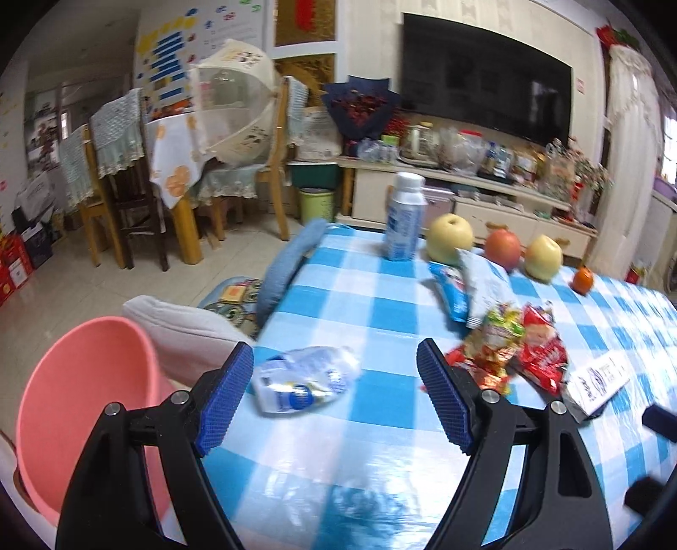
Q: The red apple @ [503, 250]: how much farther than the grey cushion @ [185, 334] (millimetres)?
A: The red apple @ [503, 250] is farther by 103 mm.
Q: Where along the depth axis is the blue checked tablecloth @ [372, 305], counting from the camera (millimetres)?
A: 311 mm from the camera.
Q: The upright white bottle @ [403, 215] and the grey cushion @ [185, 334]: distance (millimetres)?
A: They're about 327 mm apart.
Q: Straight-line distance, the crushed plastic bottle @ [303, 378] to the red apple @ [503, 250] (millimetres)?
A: They're about 365 mm apart.
